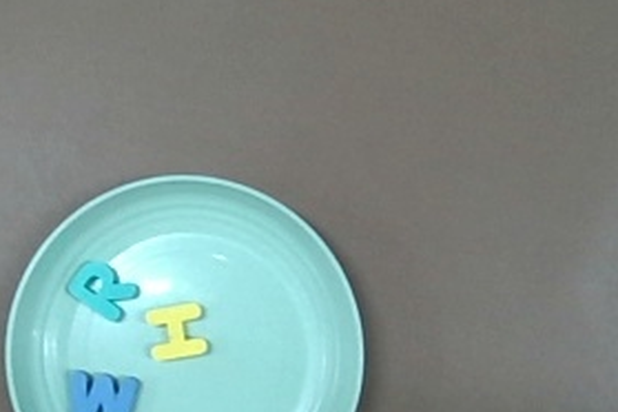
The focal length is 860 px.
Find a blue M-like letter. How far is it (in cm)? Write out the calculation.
Pixel: (100, 402)
Opposite edges: (69, 396), (135, 405)
Size in pixels = sqrt((135 - 69)**2 + (405 - 396)**2) = 67 px
Real size ~ 3.8 cm
Depth = focal length * real size / size in pixels = 860 * 3.8 / 67 = 48.8 cm
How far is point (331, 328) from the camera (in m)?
0.48
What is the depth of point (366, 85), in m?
0.50
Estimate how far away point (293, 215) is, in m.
0.47
